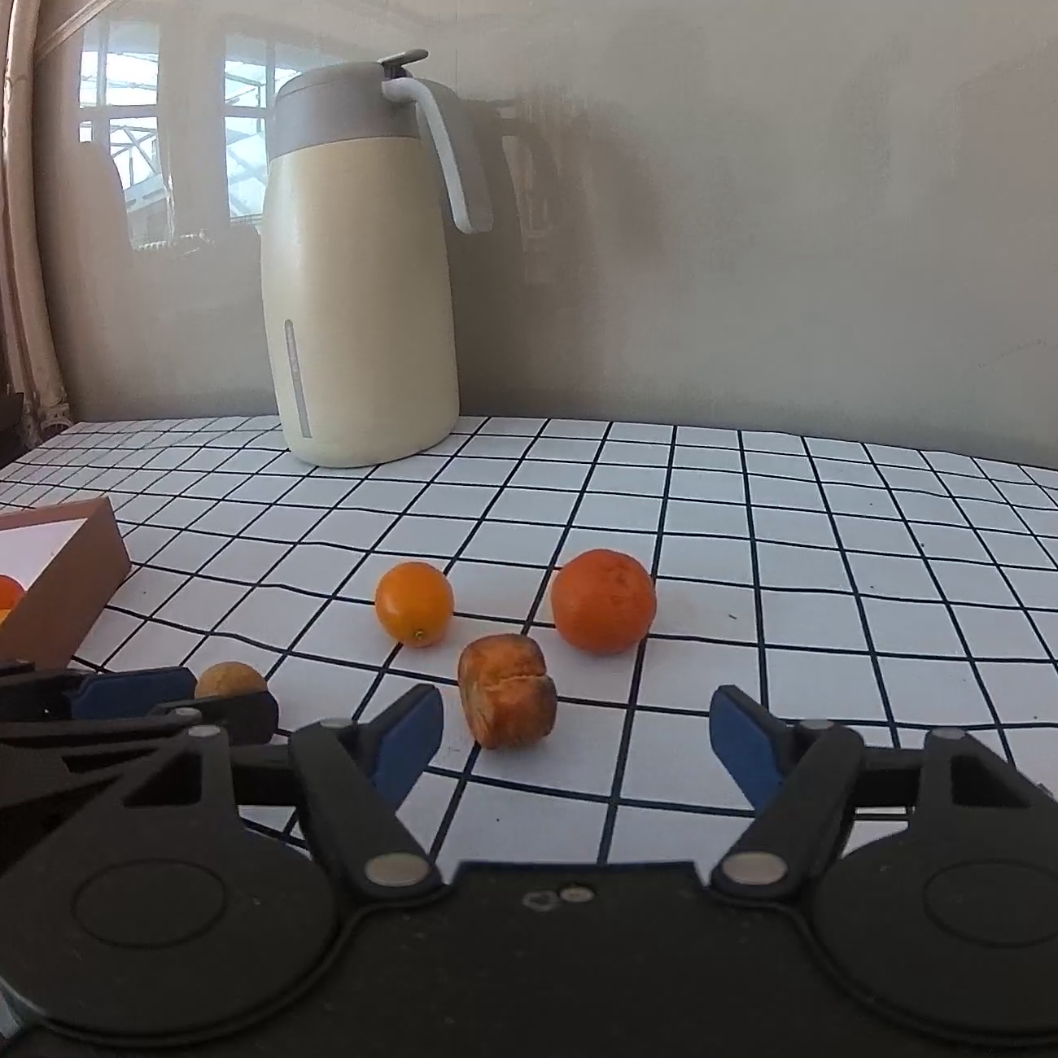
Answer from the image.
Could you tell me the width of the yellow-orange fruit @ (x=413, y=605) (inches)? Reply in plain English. The yellow-orange fruit @ (x=413, y=605) has a width of 1.3 inches.
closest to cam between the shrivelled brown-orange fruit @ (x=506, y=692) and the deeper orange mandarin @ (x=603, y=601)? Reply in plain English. Of the shrivelled brown-orange fruit @ (x=506, y=692) and the deeper orange mandarin @ (x=603, y=601), the camera is closer to the shrivelled brown-orange fruit.
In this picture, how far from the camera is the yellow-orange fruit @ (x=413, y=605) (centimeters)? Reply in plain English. In this image, the depth of the yellow-orange fruit @ (x=413, y=605) is roughly 22.6 centimeters.
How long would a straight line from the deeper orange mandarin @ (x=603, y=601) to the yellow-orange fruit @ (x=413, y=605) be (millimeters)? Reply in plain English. The actual distance between the deeper orange mandarin @ (x=603, y=601) and the yellow-orange fruit @ (x=413, y=605) is close to 72 millimeters.
